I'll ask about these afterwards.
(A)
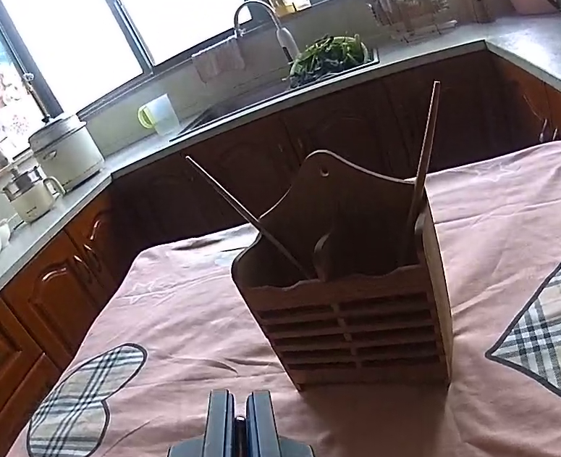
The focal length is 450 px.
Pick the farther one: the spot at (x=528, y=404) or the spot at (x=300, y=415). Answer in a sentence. The farther one is the spot at (x=300, y=415).
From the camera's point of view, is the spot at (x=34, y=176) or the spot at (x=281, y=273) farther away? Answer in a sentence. The farther one is the spot at (x=34, y=176).
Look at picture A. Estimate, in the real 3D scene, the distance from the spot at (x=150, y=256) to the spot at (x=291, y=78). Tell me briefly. 105.1 centimetres
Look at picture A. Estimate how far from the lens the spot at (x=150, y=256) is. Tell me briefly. Roughly 79.3 centimetres from the viewpoint.
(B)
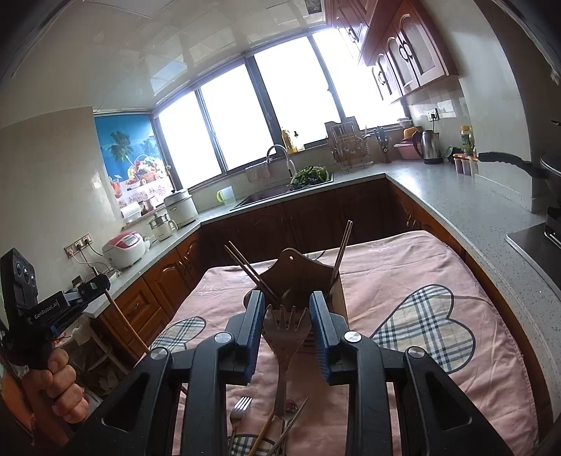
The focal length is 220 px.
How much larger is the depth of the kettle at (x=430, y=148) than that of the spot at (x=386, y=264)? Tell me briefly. 55.4 centimetres farther.
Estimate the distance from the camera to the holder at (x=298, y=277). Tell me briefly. Close to 34.9 centimetres.
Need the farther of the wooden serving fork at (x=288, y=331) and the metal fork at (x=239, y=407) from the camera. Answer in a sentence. That would be the metal fork.
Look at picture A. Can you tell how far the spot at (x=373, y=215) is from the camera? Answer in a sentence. It's about 33.9 centimetres away.
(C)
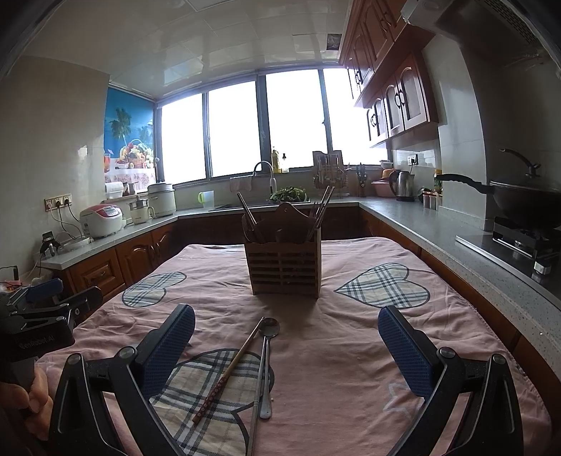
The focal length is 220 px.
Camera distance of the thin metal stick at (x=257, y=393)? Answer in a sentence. It's about 20.2 centimetres away.
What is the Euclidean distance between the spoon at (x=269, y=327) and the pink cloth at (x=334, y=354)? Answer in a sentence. I get 11.4 centimetres.
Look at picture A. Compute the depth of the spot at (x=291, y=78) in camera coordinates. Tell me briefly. 160.1 centimetres.
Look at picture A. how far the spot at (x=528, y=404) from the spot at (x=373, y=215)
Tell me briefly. About 18.6 centimetres apart.
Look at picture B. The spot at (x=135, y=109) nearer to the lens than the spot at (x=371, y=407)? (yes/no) no
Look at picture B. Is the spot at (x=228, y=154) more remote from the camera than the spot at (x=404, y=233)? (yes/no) yes
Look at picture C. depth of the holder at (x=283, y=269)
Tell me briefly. About 42.9 centimetres from the camera.
